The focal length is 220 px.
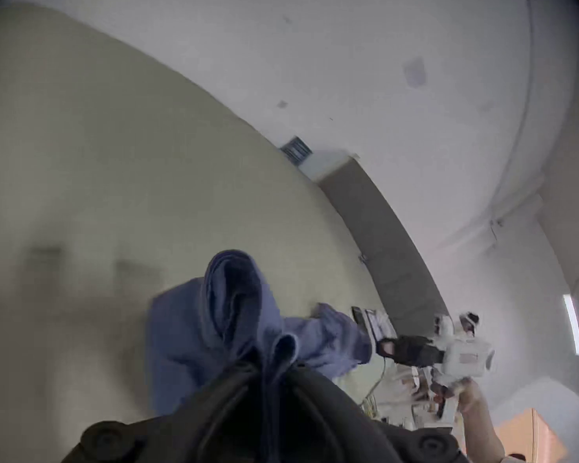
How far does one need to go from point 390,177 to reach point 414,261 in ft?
3.503

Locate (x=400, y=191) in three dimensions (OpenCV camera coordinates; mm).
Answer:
(1093, -420, 2036)

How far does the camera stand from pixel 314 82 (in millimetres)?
973

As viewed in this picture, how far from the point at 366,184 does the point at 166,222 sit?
121.9 centimetres

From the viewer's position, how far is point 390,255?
41.35 inches

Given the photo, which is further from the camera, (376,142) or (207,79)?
(376,142)

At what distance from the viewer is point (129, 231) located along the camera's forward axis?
20.4 centimetres

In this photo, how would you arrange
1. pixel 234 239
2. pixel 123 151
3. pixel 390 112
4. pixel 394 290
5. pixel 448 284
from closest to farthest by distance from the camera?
1. pixel 123 151
2. pixel 234 239
3. pixel 394 290
4. pixel 390 112
5. pixel 448 284

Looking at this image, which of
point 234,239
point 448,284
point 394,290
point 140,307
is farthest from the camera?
point 448,284

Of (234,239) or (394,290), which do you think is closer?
(234,239)

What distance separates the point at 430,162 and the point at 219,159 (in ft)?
6.635

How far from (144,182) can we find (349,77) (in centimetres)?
116.5

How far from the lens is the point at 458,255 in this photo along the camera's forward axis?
160.73 inches

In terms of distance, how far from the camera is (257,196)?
0.549 m

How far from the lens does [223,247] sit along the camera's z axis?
0.330m

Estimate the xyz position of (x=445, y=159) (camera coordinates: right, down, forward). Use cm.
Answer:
(152.4, -74.8, 179.8)

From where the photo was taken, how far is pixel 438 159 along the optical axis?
1.771 metres

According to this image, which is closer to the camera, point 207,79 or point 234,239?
point 234,239

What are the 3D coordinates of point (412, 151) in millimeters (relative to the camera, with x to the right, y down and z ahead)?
(1001, -679, 1602)

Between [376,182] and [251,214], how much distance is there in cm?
163.6

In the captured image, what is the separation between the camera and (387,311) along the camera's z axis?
94.5 cm

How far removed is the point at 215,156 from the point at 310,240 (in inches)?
14.51

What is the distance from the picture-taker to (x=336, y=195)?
1.349 m
